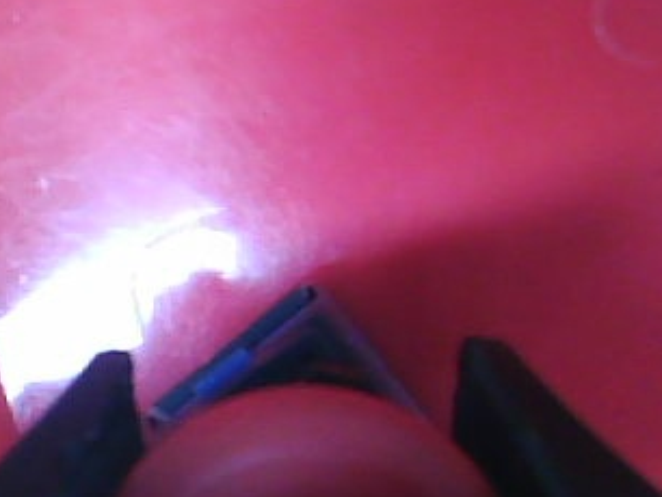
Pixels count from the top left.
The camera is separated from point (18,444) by 9 centimetres.
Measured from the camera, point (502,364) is 11 centimetres away.
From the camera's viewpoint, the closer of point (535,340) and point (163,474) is point (163,474).
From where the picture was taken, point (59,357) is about 17 centimetres away.
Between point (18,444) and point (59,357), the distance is 8 centimetres.
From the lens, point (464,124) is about 17 centimetres away.
